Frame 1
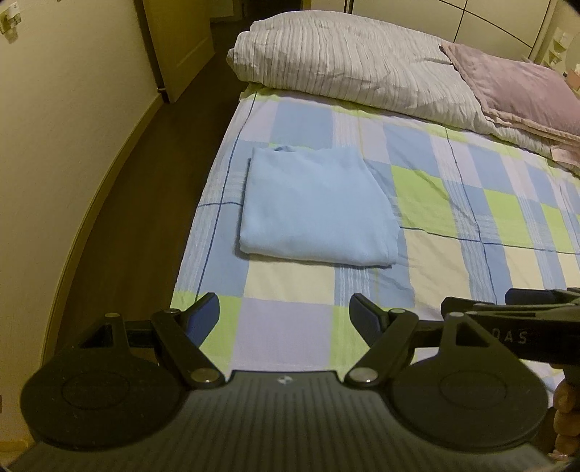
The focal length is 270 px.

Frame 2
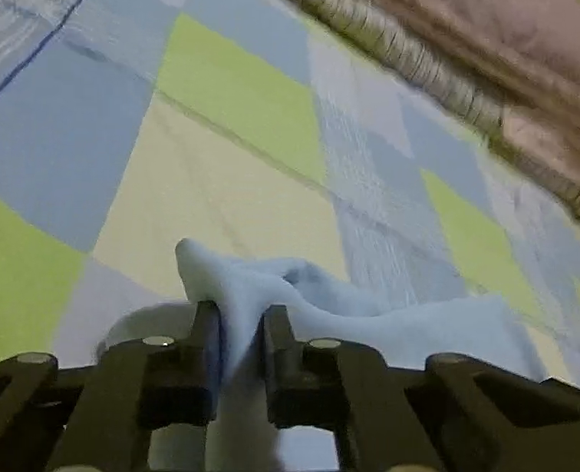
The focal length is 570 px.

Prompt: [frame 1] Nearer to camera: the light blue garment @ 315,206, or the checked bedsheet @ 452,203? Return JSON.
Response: {"estimate": "light blue garment"}

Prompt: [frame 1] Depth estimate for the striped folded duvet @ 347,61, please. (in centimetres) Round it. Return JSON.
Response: {"estimate_cm": 62}

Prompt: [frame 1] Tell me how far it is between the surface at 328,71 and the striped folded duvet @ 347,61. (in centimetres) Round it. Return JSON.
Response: {"estimate_cm": 8}

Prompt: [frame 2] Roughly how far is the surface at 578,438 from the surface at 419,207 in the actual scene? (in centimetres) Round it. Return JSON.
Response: {"estimate_cm": 46}

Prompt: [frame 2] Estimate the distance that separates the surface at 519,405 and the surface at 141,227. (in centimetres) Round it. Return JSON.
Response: {"estimate_cm": 20}

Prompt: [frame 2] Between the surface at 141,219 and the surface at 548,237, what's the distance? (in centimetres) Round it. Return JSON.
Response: {"estimate_cm": 66}

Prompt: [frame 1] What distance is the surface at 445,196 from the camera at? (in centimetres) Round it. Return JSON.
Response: {"estimate_cm": 58}

